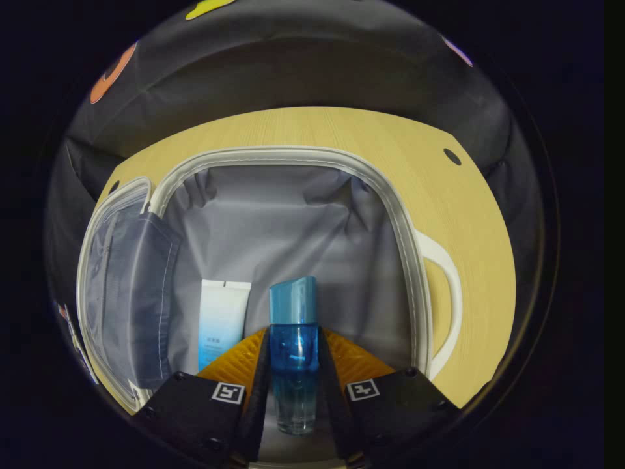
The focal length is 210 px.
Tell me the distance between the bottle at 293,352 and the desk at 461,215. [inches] 13.3
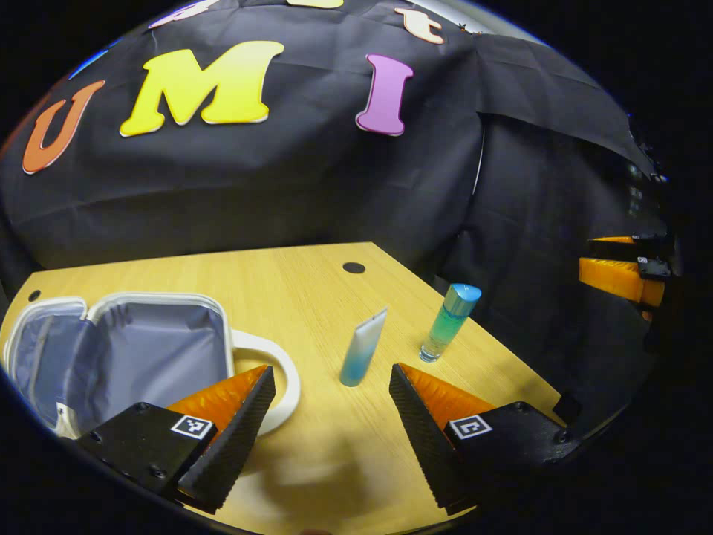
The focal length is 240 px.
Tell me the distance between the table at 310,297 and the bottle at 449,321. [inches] 9.5
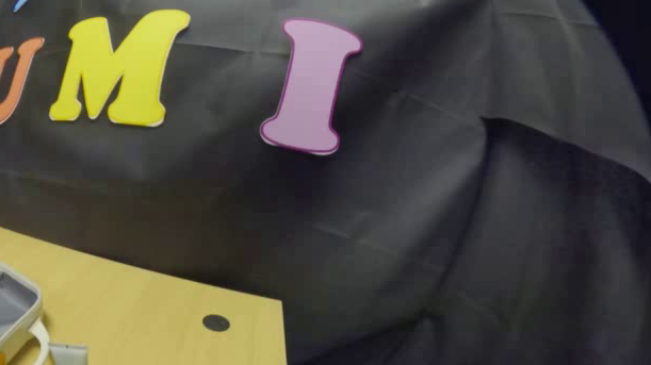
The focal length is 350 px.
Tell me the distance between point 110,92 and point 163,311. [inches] 22.4
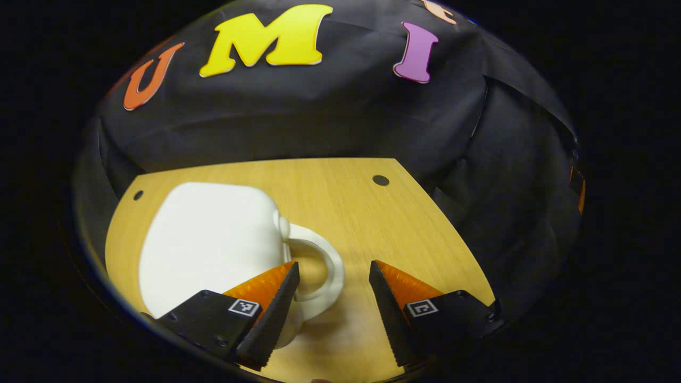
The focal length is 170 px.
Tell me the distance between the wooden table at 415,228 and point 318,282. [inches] 11.0
